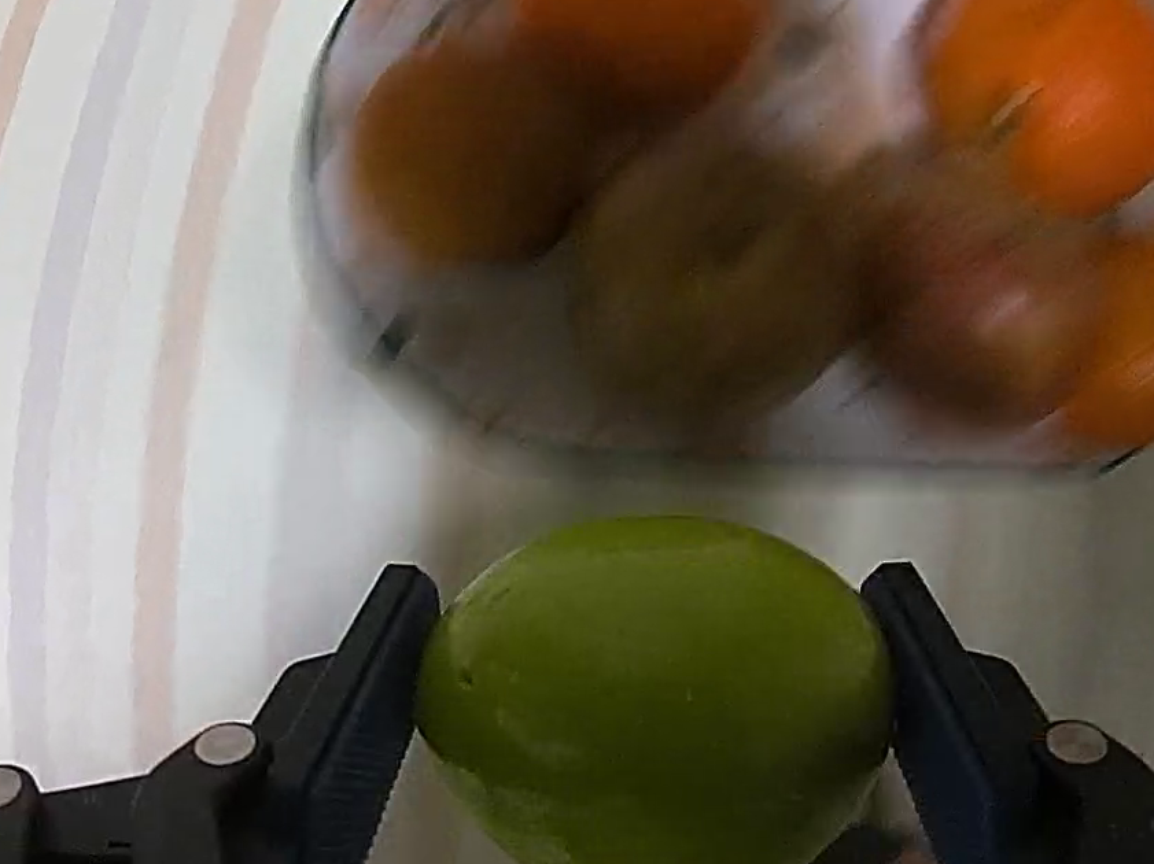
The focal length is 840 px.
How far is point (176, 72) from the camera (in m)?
0.22
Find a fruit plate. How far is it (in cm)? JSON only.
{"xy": [482, 338], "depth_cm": 20.6}
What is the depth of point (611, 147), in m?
0.19
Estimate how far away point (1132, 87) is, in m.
0.19
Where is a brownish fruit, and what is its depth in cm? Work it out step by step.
Position in the image: (467, 146)
Edge pixels: (351, 152), (590, 152)
Span in pixels = 590 − 351 = 239 px
Real span ≈ 5.4 cm
Distance from the camera = focal length × real span / span in pixels = 840 × 5.4 / 239 = 19.0 cm
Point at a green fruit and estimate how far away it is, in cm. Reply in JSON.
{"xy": [656, 704], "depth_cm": 8.5}
